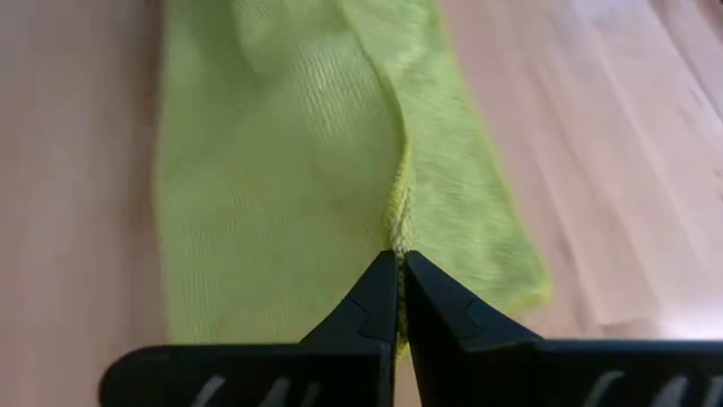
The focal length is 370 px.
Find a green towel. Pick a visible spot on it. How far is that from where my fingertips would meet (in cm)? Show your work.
Where the fingertips would meet: at (398, 267), depth ≈ 10.9 cm
Green towel: at (267, 215), depth ≈ 17.1 cm
Ahead = object depth − fingertip depth = 17.1 − 10.9 = 6.2 cm
Right of the fingertips ≈ -5.5 cm
Down from the fingertips ≈ -1.4 cm
Straight-line distance = √(ahead² + right² + down²) = √(6.2² + (-5.5)² + (-1.4)²) = 8.4 cm
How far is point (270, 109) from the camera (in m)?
0.184
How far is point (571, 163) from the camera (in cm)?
23.4
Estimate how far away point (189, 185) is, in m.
0.171
